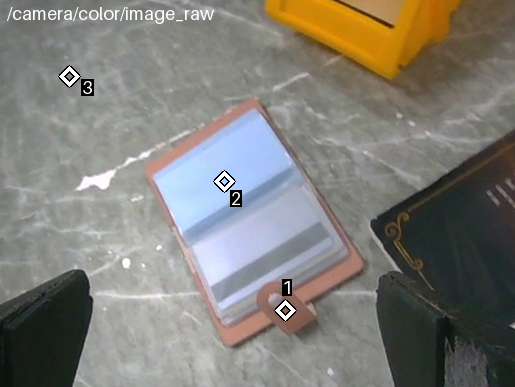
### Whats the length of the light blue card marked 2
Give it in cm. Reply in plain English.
A ruler laid along the light blue card marked 2 would read about 9.6cm.

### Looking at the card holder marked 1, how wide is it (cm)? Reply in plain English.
The estimated width of the card holder marked 1 is 10.0cm.

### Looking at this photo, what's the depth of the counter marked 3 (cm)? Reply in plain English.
Along the camera's viewing axis, the counter marked 3 is 46.2cm out.

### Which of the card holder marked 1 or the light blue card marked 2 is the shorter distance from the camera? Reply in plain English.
Comparing how far the card holder marked 1 and the light blue card marked 2 are from the camera, the nearer is the card holder.

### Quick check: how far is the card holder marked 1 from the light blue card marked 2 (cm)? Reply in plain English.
The real-world distance between the card holder marked 1 and the light blue card marked 2 is approximately 11.3cm.

